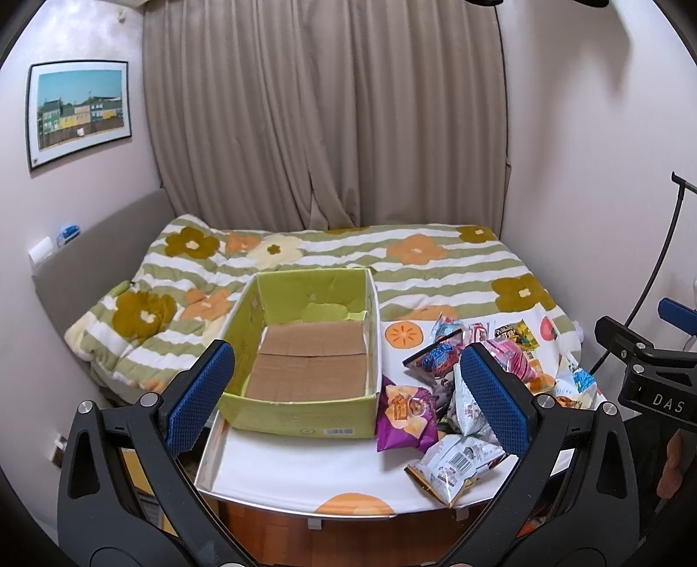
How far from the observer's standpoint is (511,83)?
40.12 inches

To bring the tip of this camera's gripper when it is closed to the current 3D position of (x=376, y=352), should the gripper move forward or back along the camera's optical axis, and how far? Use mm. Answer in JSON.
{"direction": "forward", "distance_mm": 245}

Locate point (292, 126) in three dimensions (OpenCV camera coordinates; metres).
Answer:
(-0.302, -0.758, 1.270)

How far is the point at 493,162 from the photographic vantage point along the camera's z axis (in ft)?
4.279

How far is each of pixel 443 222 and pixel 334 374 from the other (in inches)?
53.77

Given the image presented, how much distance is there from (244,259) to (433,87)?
134.0 centimetres

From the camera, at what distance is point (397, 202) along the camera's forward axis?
4.910 feet

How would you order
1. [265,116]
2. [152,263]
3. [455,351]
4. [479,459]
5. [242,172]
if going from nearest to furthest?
[479,459]
[455,351]
[152,263]
[265,116]
[242,172]

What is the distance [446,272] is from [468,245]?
28.1 centimetres

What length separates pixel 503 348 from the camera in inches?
13.96

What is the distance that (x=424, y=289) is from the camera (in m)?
0.980

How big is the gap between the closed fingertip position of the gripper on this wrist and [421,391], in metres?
0.287

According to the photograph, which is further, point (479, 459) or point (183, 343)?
point (183, 343)

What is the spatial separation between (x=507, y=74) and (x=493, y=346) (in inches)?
60.27

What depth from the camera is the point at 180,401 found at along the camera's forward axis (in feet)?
0.225

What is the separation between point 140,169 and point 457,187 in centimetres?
192.4

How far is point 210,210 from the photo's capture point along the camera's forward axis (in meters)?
1.503

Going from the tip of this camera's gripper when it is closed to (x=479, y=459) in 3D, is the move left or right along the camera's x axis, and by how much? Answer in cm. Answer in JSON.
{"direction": "right", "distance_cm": 15.2}

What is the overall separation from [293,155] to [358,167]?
359mm

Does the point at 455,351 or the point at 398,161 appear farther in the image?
the point at 398,161

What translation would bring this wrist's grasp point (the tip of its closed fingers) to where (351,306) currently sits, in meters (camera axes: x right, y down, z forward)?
(0.007, 0.047, 0.444)

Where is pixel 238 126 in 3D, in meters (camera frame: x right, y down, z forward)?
(-0.625, -0.807, 1.280)

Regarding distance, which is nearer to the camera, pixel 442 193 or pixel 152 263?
pixel 152 263

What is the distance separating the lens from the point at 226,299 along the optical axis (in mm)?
982

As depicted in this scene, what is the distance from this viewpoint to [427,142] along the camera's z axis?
1.341 meters

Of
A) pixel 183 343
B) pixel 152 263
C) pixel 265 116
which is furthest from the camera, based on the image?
pixel 265 116

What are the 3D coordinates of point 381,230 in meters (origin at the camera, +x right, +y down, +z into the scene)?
(0.172, -0.203, 1.399)
